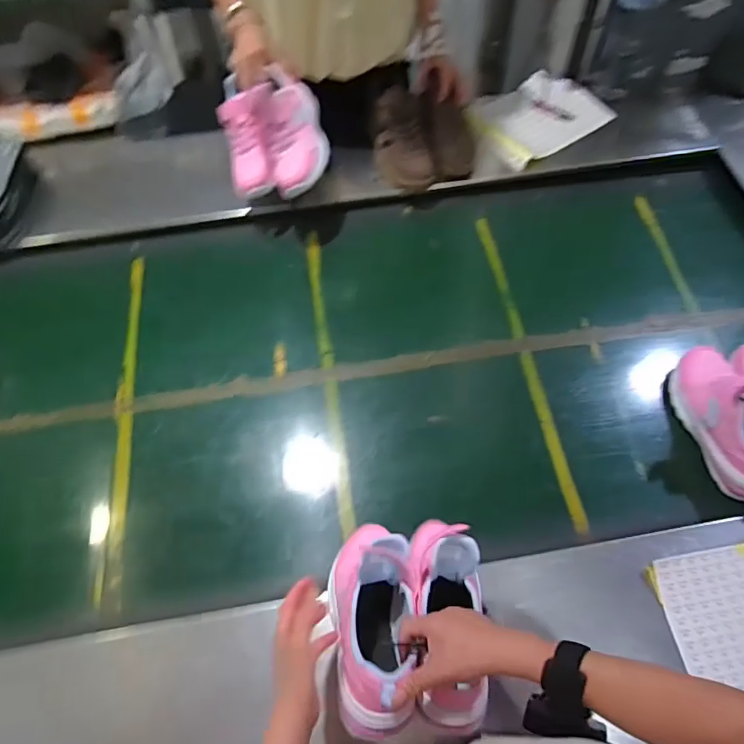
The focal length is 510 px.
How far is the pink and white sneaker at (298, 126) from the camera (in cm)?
93.0
